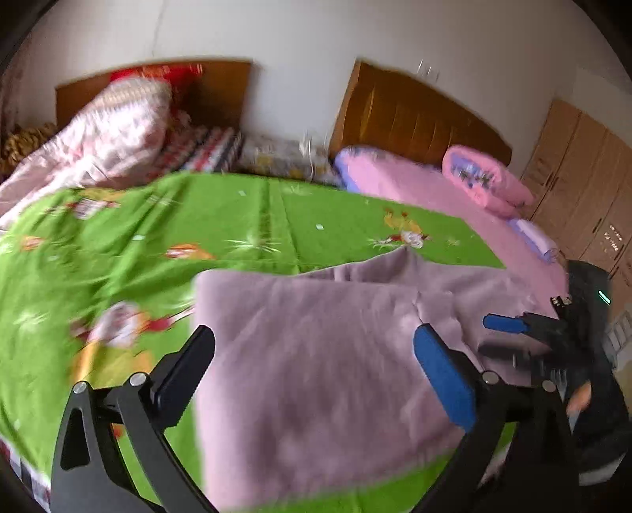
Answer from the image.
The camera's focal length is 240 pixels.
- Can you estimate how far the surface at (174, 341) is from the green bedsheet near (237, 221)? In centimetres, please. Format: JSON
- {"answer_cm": 21.2}
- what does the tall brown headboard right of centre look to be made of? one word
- Wood
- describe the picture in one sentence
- A bedroom seen from a gripper camera, with a folded mauve cloth on a bright green cartoon-print bedsheet, pink bedding, headboards and a wardrobe behind.
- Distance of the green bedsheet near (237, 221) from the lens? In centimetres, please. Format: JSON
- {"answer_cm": 35.7}
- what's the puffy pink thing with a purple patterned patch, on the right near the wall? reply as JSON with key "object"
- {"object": "pillow"}
